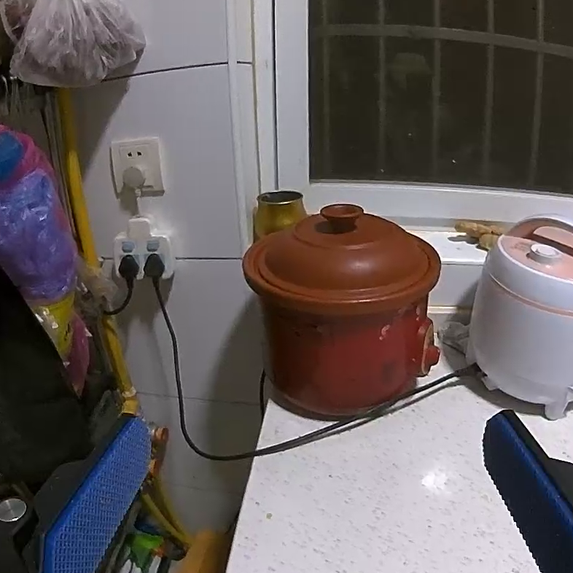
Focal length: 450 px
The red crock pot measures 19.0 centimetres across.
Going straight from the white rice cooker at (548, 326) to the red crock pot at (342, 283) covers 23.9 centimetres.
